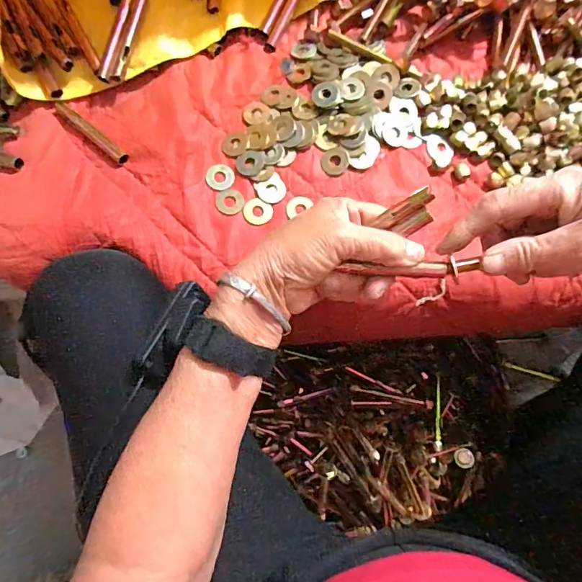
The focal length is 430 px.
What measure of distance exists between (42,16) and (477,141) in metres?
0.410

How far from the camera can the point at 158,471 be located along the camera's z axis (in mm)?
264

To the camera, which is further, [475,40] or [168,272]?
[475,40]

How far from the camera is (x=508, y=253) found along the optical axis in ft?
0.886

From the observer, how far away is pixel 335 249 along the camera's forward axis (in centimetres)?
27.6

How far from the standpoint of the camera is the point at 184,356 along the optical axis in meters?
0.283

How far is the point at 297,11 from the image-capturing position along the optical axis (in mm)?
424

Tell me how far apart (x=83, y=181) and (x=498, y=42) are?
41.0cm

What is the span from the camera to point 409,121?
15.72 inches

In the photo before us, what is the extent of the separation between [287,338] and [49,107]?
1.241 ft

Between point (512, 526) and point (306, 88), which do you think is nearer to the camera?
point (306, 88)

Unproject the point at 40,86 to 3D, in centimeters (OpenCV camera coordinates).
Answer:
(-23.0, -18.8, 39.7)

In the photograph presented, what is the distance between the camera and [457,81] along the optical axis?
0.407 m

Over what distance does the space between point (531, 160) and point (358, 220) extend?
0.192 meters

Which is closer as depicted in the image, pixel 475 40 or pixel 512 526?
pixel 475 40

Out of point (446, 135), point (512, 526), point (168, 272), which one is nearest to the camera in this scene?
point (168, 272)

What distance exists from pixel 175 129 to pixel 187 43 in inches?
3.44

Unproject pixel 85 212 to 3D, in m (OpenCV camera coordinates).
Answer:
(-0.177, -0.067, 0.373)

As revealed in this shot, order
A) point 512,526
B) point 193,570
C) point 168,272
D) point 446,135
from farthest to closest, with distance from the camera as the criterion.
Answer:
point 512,526 → point 446,135 → point 168,272 → point 193,570

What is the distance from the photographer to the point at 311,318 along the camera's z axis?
1.964ft

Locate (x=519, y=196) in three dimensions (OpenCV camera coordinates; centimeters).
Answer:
(13.9, -5.7, 26.3)

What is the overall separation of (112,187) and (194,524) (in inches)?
11.02

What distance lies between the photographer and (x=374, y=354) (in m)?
0.604
